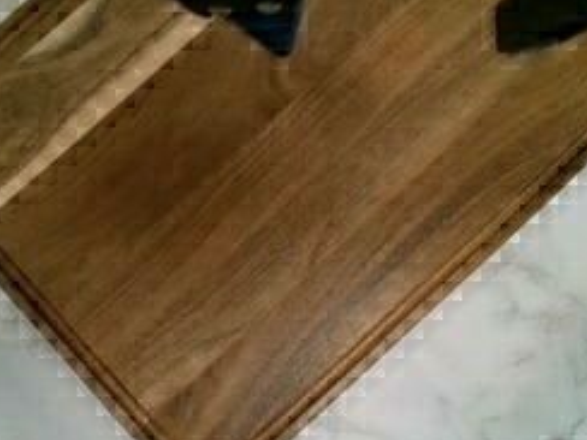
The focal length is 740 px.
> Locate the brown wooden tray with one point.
273,229
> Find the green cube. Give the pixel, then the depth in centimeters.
I don't see any green cube in this image.
